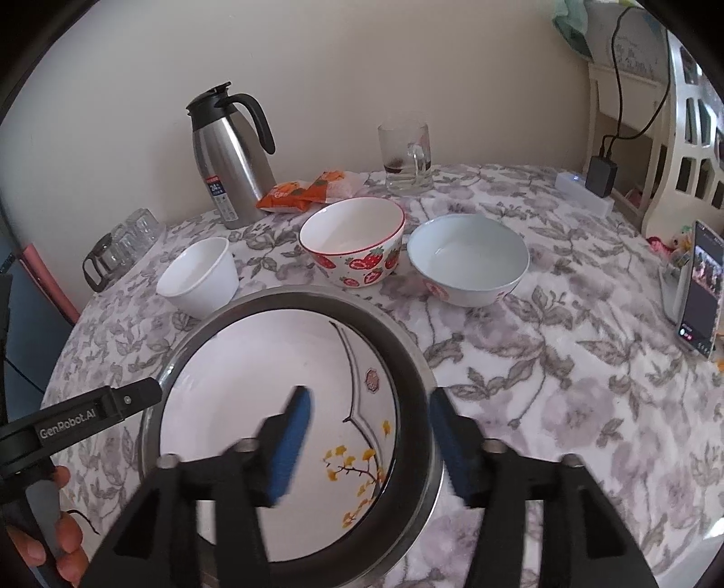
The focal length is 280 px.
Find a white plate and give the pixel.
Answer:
(272, 407)

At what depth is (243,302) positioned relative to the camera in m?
0.220

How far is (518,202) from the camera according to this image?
359 mm

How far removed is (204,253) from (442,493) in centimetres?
40.1

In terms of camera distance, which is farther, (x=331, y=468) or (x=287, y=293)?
(x=287, y=293)

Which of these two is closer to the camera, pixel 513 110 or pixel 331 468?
pixel 331 468

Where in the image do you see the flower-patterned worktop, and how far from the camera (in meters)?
(566, 385), 0.184 meters

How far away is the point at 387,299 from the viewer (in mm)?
281

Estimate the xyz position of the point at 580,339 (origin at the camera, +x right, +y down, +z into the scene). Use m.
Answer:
(0.200, 0.019, 0.205)

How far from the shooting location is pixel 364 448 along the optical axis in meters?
0.155

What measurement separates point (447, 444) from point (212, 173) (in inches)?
19.99

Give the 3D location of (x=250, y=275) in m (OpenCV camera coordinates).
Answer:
(-0.160, -0.060, 0.354)

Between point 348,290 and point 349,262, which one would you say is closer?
point 349,262

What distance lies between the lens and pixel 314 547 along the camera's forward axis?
107 mm

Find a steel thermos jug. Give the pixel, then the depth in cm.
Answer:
(231, 154), 36.5 cm

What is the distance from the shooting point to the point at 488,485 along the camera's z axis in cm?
6.1

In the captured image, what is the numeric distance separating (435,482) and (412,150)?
40.3 centimetres

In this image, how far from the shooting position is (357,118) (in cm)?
44.6

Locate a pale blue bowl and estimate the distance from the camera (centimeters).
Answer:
(469,258), 26.4 centimeters

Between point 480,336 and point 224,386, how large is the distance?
0.222m

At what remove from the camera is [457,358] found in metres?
0.224

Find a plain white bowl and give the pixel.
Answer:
[199, 276]

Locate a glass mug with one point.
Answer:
[405,154]
